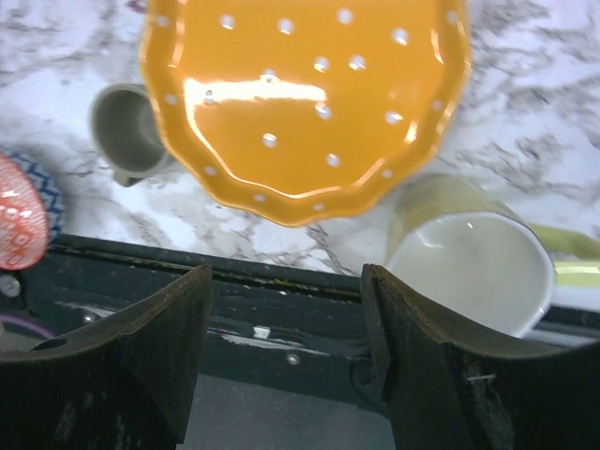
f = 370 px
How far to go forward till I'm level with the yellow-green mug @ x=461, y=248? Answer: 97 millimetres along the approach axis.
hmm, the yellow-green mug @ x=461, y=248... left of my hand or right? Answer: It's right for the yellow-green mug @ x=461, y=248.
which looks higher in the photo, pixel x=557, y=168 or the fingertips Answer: Pixel x=557, y=168 is higher in the photo.
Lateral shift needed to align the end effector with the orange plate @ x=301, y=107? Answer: 6 millimetres to the right, approximately.
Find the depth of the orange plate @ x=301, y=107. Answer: 233 millimetres.
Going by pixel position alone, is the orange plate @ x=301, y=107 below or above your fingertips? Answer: The orange plate @ x=301, y=107 appears above the fingertips in the camera image.
